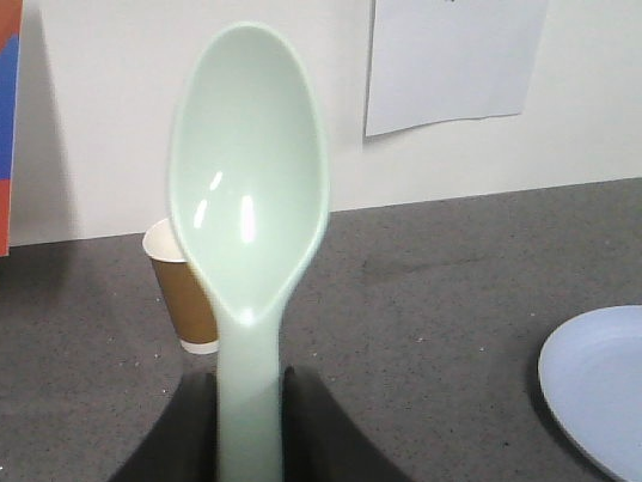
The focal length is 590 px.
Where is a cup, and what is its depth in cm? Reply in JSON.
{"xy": [191, 316], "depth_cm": 58.4}
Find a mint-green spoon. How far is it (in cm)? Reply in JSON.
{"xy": [248, 170], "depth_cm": 13.7}
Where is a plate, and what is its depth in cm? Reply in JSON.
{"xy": [589, 361], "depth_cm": 53.4}
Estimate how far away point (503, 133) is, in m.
0.771
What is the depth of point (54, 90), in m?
0.725
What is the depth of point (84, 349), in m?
0.647
